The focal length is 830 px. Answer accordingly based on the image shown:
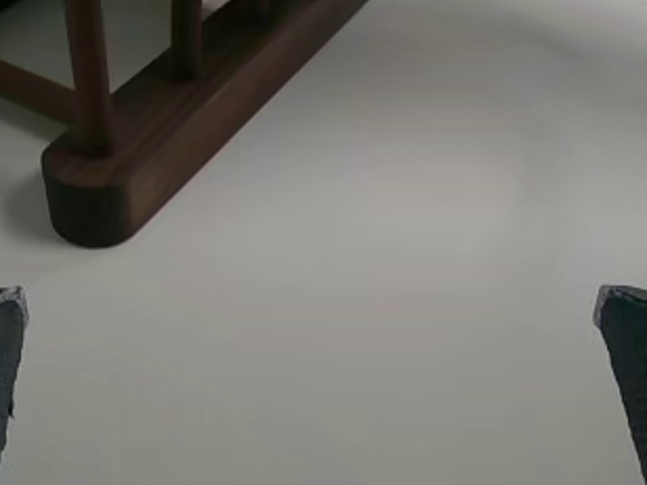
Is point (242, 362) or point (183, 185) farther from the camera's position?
point (183, 185)

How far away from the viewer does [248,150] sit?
23.4cm

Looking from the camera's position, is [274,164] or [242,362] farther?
[274,164]

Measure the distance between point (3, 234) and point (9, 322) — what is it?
111 millimetres

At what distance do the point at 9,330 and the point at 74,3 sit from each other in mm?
101

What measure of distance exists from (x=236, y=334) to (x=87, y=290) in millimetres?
37

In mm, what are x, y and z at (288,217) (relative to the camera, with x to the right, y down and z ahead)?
(-9, -6, 215)

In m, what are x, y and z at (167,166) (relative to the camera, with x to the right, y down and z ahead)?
(-0.040, -0.019, 0.209)

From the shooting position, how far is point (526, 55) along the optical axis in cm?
28.4

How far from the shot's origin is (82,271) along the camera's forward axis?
0.632 ft

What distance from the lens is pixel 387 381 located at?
0.178 metres

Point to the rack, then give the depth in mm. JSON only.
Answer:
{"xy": [152, 114], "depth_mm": 213}

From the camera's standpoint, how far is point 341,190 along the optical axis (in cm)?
22.5

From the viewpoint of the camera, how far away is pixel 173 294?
0.627ft

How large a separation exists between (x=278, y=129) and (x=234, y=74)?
0.021 metres

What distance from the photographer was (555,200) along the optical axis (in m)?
0.229

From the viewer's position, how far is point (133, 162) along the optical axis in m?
0.199
